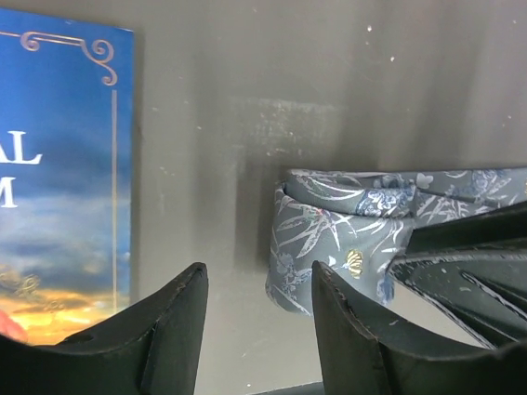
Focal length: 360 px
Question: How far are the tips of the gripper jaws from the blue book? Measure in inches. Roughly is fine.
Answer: 4

